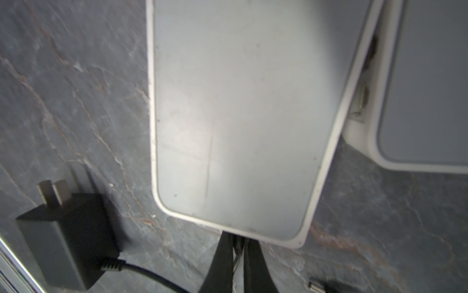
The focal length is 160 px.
Which direction, left or right, aligns the end effector with the plug? Answer in a sentence.
For the plug, it's left.
From the hand camera, give the plug's vertical offset from the gripper centerline. [inches] Tell me briefly.
0.1 inches up in the wrist view.
Estimate the distance between the camera and the plug. [inches] Answer in a sentence.
It's roughly 3.7 inches from the lens.
